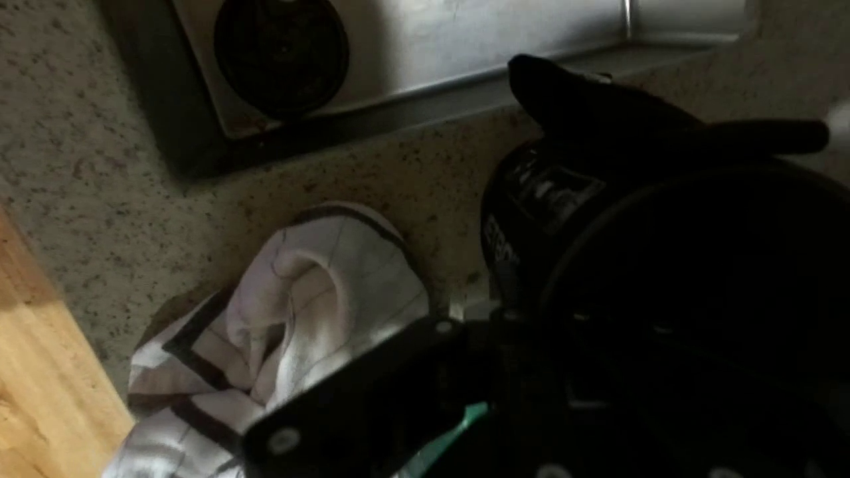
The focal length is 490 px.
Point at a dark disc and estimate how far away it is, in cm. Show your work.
Pixel: (281, 42)
Edge pixels: (217, 59), (348, 59)
Span in the image = 348 - 217 = 131 px
Real span: about 10.5 cm
Distance = focal length * real span / span in the image = 490 * 10.5 / 131 = 39.3 cm
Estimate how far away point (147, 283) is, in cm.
30.3
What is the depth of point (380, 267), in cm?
28.9
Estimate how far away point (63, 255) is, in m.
0.287
